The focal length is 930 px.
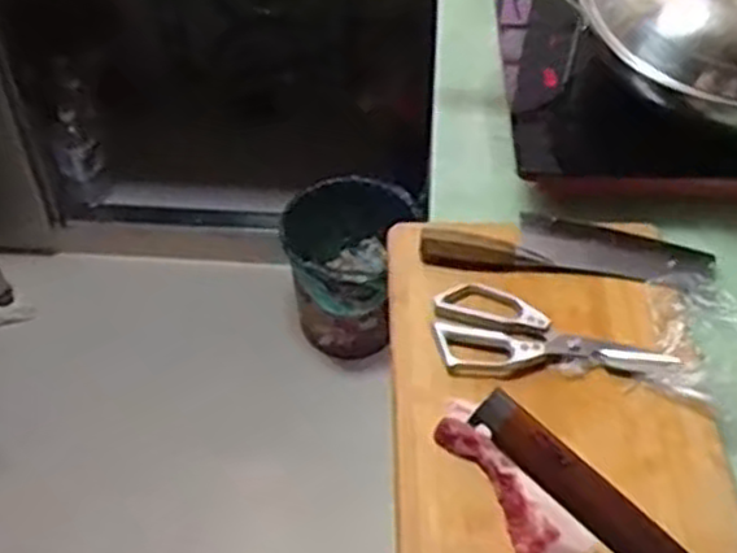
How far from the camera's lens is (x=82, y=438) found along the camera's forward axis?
82.48 inches

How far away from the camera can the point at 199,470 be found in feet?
7.17

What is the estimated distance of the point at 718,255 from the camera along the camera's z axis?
945 mm

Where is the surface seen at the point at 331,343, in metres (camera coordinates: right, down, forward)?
(-0.073, 0.131, 1.835)

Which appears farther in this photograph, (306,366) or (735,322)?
(306,366)

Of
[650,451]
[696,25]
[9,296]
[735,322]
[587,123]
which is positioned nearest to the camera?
[650,451]

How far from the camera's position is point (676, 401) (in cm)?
81.6

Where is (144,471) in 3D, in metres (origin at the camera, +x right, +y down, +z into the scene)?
(-0.515, 0.449, 2.153)

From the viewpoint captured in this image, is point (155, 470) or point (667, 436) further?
point (155, 470)

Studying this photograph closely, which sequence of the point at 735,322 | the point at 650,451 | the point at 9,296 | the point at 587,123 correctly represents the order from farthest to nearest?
the point at 9,296
the point at 587,123
the point at 735,322
the point at 650,451

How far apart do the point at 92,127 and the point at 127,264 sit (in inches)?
12.39

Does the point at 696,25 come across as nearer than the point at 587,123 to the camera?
Yes

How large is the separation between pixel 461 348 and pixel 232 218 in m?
1.28

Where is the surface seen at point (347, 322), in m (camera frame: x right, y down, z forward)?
(-0.040, 0.087, 1.763)

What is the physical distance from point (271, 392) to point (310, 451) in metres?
0.17

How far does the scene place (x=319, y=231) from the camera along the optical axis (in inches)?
74.87

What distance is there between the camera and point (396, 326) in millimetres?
867

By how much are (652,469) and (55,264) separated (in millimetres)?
1667

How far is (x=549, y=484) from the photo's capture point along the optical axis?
0.60 m

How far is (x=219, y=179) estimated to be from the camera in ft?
6.81

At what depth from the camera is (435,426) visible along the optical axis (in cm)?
80.2

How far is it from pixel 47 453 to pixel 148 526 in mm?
279

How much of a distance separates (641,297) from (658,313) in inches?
1.06
